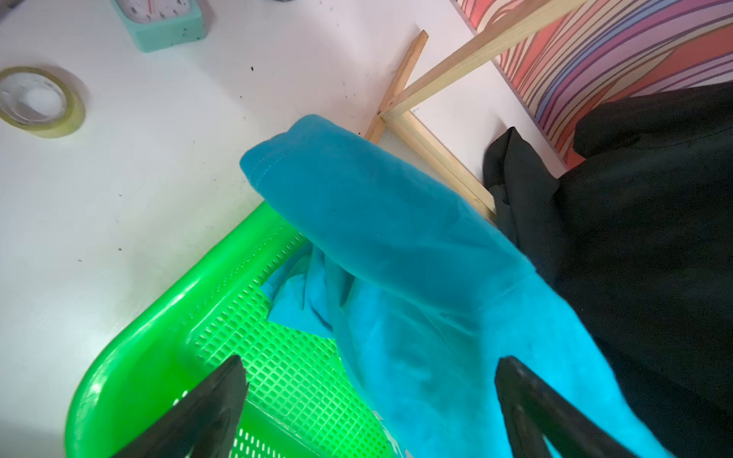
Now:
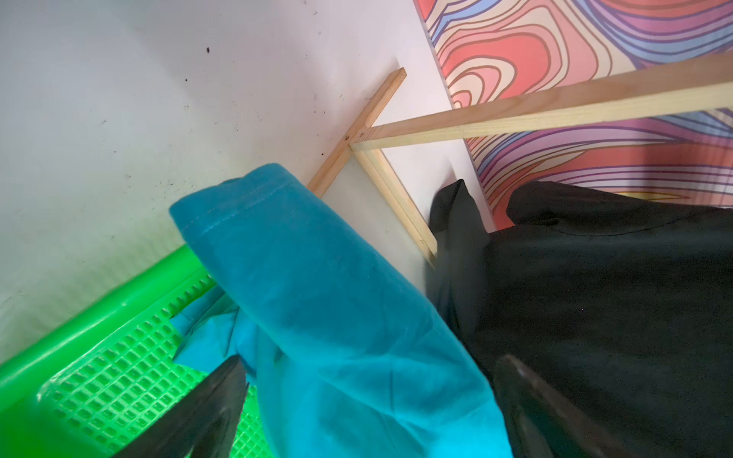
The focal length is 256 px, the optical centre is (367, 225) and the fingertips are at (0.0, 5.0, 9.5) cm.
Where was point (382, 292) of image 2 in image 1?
[408, 194]
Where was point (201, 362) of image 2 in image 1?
[287, 317]
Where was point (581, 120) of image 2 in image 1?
out of view
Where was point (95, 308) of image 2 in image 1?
[202, 262]
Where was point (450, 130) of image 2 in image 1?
[467, 60]
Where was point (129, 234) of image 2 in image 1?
[222, 223]
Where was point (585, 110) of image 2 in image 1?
out of view
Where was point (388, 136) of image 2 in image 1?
[413, 93]
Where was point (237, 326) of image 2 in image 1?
[308, 283]
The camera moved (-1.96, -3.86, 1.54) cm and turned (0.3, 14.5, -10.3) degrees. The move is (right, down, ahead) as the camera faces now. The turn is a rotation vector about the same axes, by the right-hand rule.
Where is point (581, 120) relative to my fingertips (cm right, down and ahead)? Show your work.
Match in image 1: out of view, so can't triangulate
Estimated depth ≈ 15.0 cm
Right of the camera ≈ 12.5 cm
Down from the camera ≈ -5.7 cm
From the fingertips = (right, down, depth) − fingertips = (12.5, -5.7, 15.0) − (0.0, 5.0, 9.5) = (12.5, -10.7, 5.5) cm
Would the fingertips close on that exact spot? no
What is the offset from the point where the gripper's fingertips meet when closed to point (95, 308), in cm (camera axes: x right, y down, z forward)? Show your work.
Match in image 1: (202, 262)
Lens distortion: small
With the camera's turn undone = (202, 262) rotated by (-0.3, -14.5, 10.3) degrees = (84, 228)
Disparity in y = 228 − 308 = -80 px
Pixels from centre = 228 − 225 = 3 px
Depth = (focal length × move down − pixels from centre × move ahead) / disparity = (256 × (-3.86) − 3 × 1.54) / (-80) = (-988.16 − 4.62) / (-80) = -992.78 / (-80) = 12.4 cm
Right of the camera ≈ -13.2 cm
Down from the camera ≈ 3.8 cm
From the fingertips = (right, down, depth) − fingertips = (-13.2, 3.8, 12.4) − (0.0, 5.0, 9.5) = (-13.2, -1.2, 2.9) cm
Would the fingertips close on that exact spot? no
